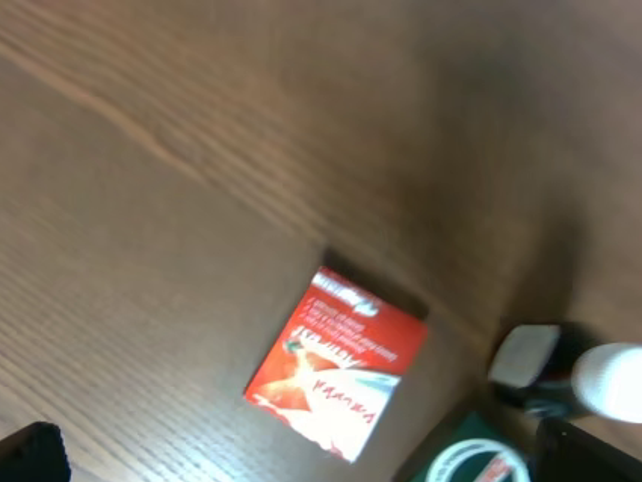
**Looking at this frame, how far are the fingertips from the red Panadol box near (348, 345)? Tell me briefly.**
About 18.1 centimeters straight-line.

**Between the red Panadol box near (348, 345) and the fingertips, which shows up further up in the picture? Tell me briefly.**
In the picture, the red Panadol box near (348, 345) appears further up.

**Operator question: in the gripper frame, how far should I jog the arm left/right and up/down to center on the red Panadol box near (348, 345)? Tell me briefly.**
Shift 3.5 centimeters to the right and 8.4 centimeters down.

